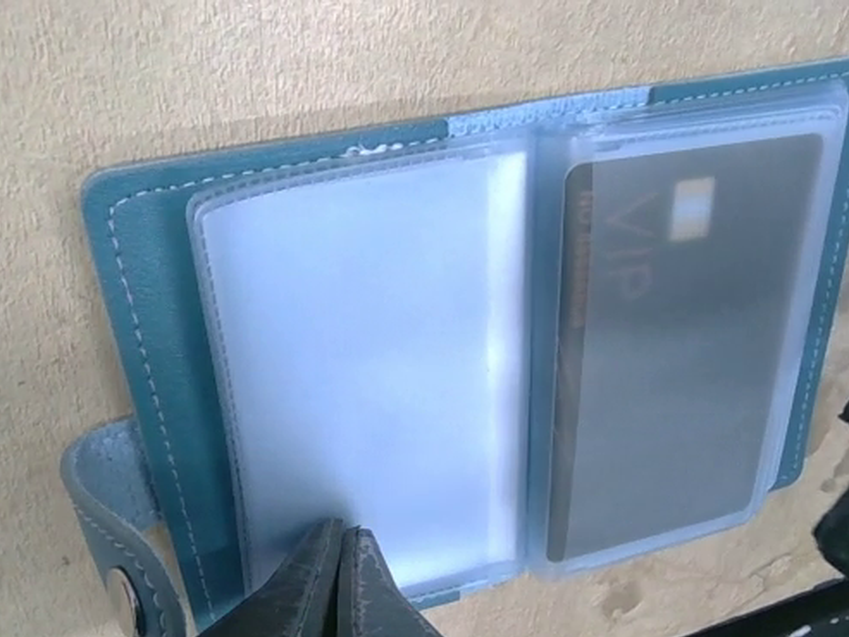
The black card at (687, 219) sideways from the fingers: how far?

Right: 6.5 cm.

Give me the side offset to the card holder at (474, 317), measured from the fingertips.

Right: 2.5 cm.

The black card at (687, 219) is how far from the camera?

13.6 cm.

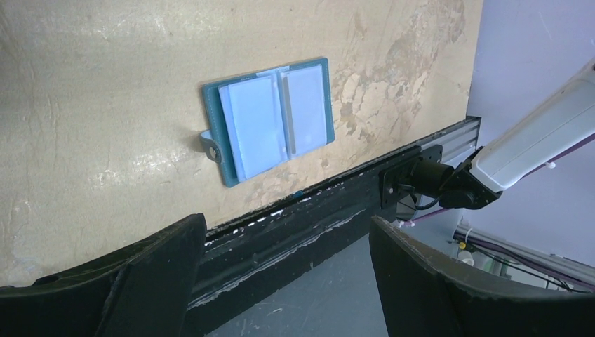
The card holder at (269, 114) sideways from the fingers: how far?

Left: 2.5 cm.

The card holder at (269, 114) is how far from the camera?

31.1 cm.

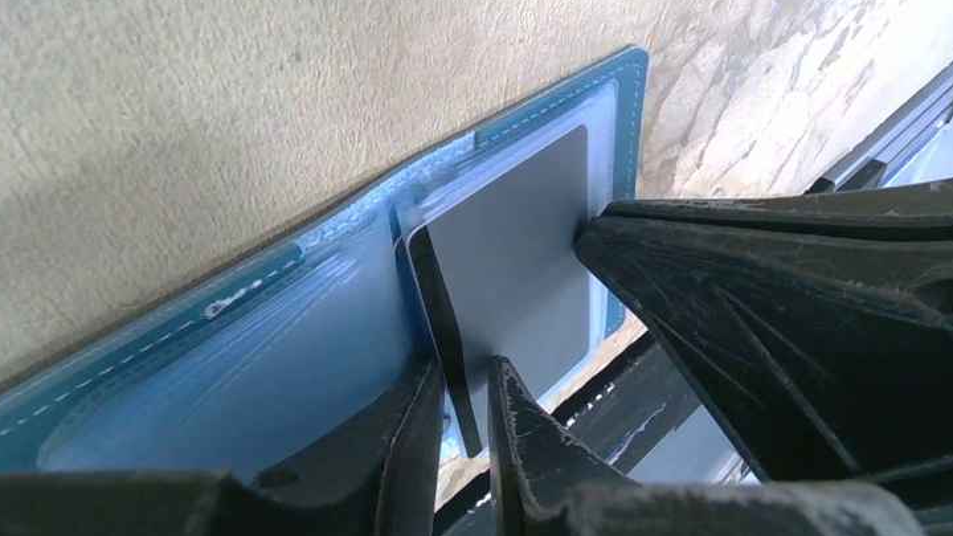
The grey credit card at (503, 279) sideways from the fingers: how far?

Right: 1.0 cm.

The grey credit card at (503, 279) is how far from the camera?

14.9 cm.

